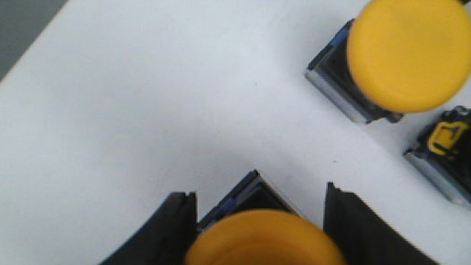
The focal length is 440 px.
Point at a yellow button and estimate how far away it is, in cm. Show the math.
Location: (411, 42)
Edges: (365, 95), (458, 1)
Span in the image = √((458 - 365)² + (95 - 1)²) = 132 px
Physical span ≈ 3.8 cm
Depth = focal length · physical span / span in the image = 440 · 3.8 / 132 = 12.7 cm
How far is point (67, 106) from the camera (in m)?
0.20
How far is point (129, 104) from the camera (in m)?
0.20
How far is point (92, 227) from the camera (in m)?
0.20
